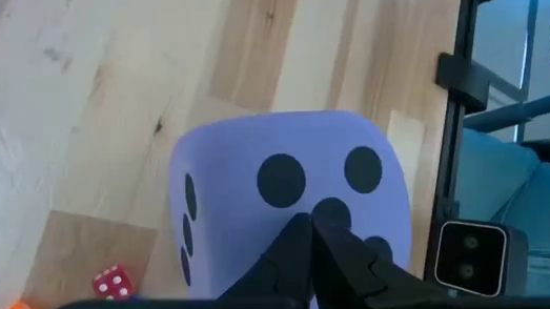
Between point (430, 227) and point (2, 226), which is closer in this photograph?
point (2, 226)

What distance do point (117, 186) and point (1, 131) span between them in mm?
50

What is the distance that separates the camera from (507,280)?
0.630ft

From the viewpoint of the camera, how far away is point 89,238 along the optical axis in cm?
15.4

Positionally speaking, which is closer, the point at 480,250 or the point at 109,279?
the point at 109,279

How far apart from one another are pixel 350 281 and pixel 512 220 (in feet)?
2.162

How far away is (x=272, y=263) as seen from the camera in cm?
7.1

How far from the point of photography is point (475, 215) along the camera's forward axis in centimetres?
57.8

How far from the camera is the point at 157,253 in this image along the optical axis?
16.5 centimetres

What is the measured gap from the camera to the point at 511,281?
194mm

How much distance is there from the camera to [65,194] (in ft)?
0.498

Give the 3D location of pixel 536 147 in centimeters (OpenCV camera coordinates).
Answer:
(56.9, -1.5, 72.4)

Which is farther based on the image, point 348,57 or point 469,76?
point 469,76

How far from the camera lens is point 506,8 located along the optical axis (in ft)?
5.896

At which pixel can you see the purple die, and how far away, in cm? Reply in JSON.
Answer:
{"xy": [289, 211], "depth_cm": 10.8}

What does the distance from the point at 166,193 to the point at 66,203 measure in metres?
0.043

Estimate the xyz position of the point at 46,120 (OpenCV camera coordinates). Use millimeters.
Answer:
(-101, -15, 152)

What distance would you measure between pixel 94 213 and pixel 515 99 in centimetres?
212.2
